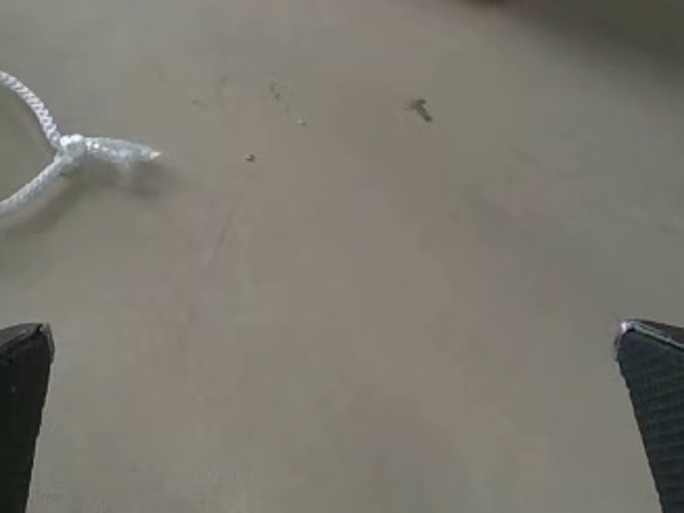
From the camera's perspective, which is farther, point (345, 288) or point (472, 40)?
point (472, 40)

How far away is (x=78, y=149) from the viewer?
0.568 feet

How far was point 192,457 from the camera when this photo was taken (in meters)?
0.142

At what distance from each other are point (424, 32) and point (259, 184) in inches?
3.17

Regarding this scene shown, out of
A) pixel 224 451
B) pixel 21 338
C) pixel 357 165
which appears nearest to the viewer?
pixel 21 338

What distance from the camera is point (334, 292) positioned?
173mm

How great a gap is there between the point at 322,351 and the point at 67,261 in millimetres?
54

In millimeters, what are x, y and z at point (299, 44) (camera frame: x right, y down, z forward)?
(-12, -56, 223)

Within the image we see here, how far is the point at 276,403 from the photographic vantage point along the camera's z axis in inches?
6.05

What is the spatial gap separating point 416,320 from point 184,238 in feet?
0.168

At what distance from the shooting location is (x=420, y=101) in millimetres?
221

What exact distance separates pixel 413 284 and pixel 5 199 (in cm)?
8.7

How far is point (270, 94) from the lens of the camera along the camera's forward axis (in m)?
0.207

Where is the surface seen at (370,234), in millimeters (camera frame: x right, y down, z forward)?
(6, -5, 186)

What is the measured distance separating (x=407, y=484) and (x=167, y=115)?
0.330ft

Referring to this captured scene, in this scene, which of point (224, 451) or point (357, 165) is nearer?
point (224, 451)

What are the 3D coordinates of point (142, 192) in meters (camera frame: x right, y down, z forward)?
(-0.043, -0.014, 0.176)

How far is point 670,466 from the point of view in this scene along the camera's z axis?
0.094 m

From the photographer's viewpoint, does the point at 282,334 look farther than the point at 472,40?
No

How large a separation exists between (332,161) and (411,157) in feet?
0.069

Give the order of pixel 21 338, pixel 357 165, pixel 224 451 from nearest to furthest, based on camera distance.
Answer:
pixel 21 338 → pixel 224 451 → pixel 357 165

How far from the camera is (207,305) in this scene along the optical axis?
0.536 feet

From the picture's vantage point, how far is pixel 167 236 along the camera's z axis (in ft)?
0.561
